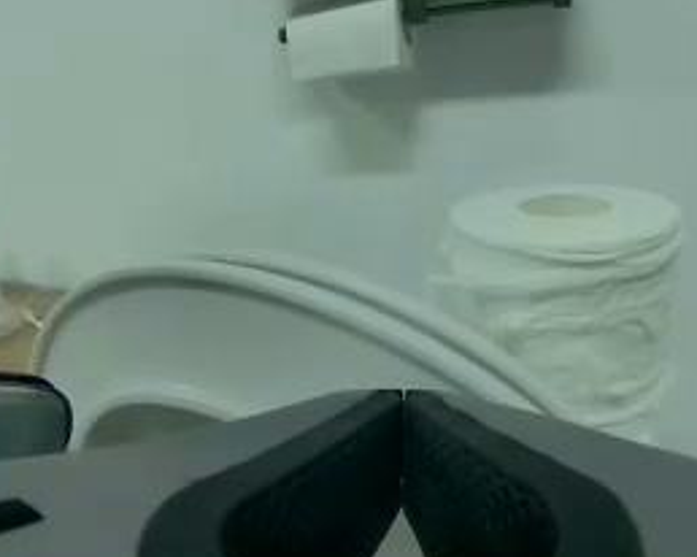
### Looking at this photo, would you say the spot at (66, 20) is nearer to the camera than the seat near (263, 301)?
no

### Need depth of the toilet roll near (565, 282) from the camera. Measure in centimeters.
around 13.2 centimeters

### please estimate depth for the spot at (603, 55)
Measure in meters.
around 0.291 meters

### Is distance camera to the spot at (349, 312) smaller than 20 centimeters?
yes

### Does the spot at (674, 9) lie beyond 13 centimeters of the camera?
yes

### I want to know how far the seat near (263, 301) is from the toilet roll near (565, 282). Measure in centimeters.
around 11.0 centimeters

